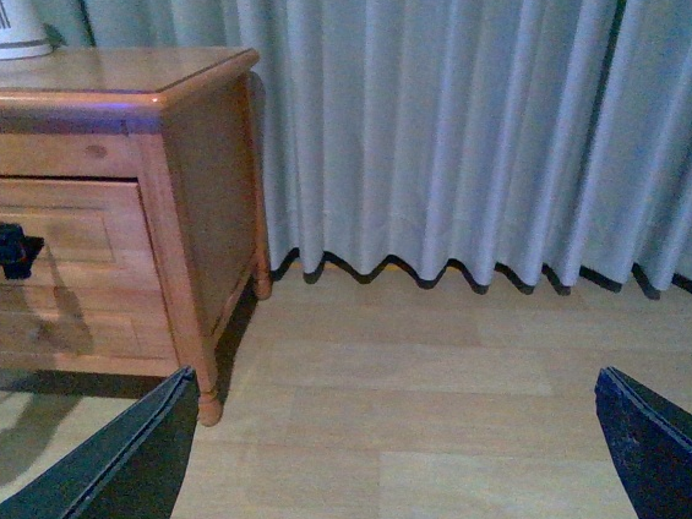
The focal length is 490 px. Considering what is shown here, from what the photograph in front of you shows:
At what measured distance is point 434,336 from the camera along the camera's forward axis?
955 mm

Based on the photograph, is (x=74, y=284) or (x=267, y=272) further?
(x=267, y=272)

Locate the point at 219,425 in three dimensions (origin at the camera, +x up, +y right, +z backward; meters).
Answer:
(-0.261, -0.198, -0.758)

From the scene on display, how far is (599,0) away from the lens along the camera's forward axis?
30.41 inches

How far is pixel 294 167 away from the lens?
100.5 cm

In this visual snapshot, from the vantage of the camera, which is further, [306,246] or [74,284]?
[306,246]

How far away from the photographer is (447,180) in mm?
964

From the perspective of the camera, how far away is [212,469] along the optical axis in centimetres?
68.6

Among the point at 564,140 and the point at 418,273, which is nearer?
the point at 564,140

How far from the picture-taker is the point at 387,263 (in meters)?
1.215

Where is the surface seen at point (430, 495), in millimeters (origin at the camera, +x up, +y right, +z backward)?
(-321, 115, -648)

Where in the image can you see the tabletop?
[147,69]

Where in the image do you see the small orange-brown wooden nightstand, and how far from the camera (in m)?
[201, 197], 0.637 m

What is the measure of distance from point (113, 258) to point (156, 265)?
0.051 metres

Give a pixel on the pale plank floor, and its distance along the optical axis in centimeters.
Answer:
(452, 442), 72.7 centimeters

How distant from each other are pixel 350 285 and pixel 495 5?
0.623 metres

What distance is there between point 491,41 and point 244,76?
0.430 m

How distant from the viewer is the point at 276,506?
2.088 feet

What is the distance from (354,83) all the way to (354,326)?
466 millimetres

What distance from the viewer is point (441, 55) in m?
0.859
